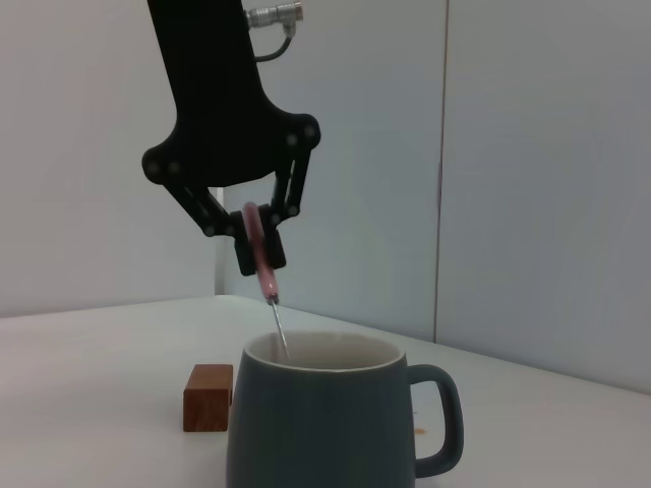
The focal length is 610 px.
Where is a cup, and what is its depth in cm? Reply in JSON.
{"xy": [316, 428], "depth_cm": 25.7}
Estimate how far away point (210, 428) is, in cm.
42.6
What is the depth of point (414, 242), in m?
0.74
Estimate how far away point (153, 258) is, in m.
0.91
